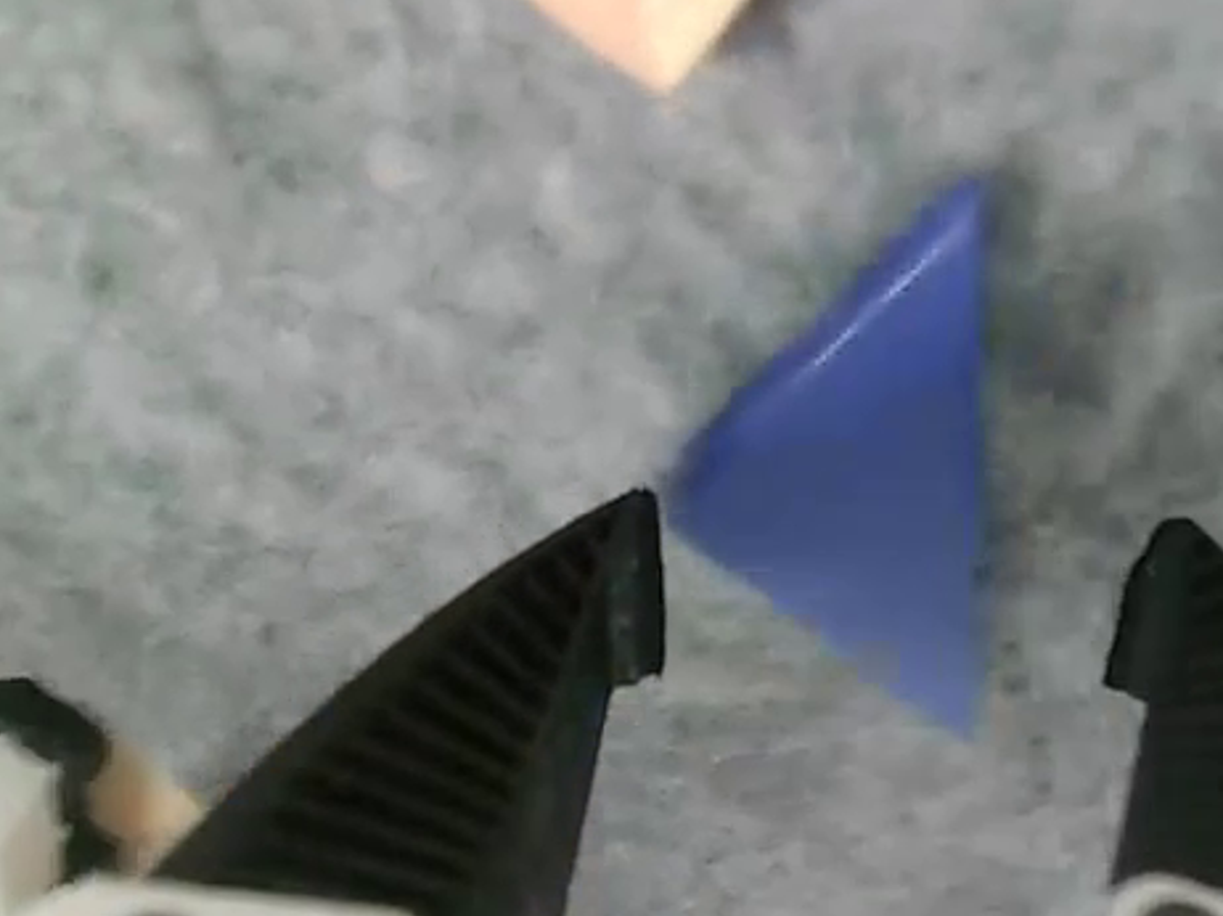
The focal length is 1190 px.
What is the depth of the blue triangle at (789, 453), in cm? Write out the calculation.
Actual size ≈ 3.3 cm
Edges: (682, 453), (983, 455)
Size in the image = √((983 - 682)² + (455 - 453)²) = 301 px
Distance from the camera = focal length × actual size / size in the image = 1190 × 3.3 / 301 = 13.0 cm
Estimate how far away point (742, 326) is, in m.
0.12
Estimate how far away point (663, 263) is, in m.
0.12
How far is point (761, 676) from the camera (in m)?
0.15
